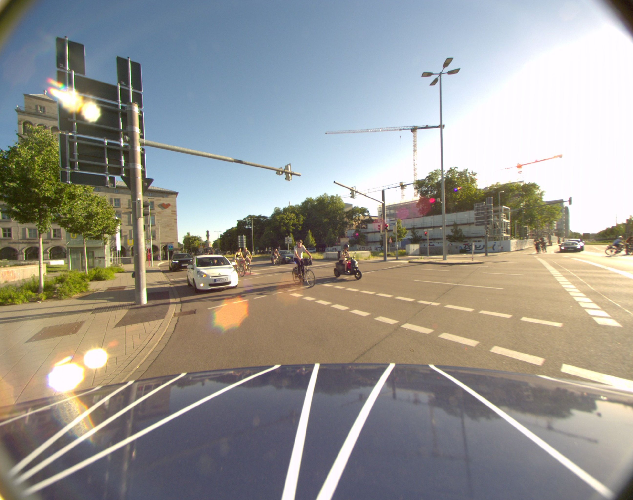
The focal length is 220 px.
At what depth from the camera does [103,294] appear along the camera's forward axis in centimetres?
970

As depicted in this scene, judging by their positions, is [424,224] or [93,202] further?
[424,224]

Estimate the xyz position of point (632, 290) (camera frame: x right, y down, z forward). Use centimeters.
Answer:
(584, 70, 412)

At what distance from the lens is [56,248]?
5436 centimetres

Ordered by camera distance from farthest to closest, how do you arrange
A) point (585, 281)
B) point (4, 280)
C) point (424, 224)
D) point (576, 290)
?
point (424, 224), point (4, 280), point (585, 281), point (576, 290)

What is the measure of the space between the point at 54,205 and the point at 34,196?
0.74m

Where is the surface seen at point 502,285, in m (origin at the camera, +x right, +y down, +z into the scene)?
(6.72, 1.19, 8.08)

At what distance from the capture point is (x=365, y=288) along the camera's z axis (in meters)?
8.61

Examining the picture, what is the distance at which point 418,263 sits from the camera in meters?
16.4

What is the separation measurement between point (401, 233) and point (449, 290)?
30.7m

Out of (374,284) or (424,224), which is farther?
(424,224)

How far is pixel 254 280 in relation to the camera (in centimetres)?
1248

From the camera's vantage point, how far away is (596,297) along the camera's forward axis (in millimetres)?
5910

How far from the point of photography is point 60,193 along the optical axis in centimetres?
851

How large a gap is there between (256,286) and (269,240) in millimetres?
70826

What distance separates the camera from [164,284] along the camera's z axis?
481 inches

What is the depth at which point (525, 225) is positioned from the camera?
63.8 metres

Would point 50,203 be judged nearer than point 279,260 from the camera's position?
Yes

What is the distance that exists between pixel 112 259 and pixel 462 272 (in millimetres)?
40359

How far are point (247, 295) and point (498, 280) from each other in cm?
1016

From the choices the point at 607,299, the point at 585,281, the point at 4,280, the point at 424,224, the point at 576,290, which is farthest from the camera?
the point at 424,224

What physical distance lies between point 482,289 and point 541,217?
72.8m

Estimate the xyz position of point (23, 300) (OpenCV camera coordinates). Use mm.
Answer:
(-9858, 1608, 7444)
